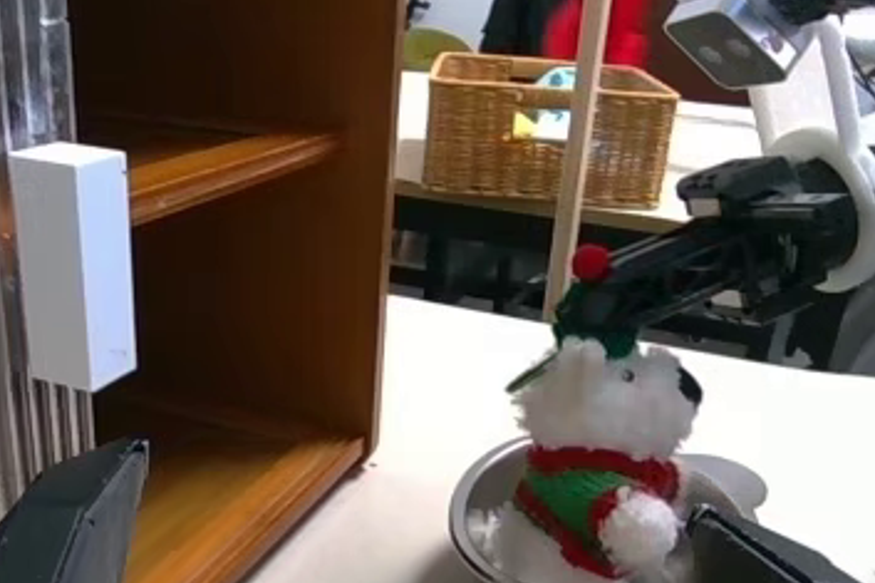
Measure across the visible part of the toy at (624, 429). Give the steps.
Physical size: about 6.1 cm
Edge pixels: (519, 409), (682, 441)
Size in the image = sqrt((682 - 519)^2 + (441 - 409)^2) = 166 px
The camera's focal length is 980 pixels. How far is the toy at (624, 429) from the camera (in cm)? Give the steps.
Distance from the camera = focal length * physical size / size in the image = 980 * 6.1 / 166 = 36.0 cm
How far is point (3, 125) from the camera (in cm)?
21.4
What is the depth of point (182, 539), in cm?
39.9
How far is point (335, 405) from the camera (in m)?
0.487
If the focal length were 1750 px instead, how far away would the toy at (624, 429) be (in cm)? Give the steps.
Distance from the camera = focal length * physical size / size in the image = 1750 * 6.1 / 166 = 64.3 cm
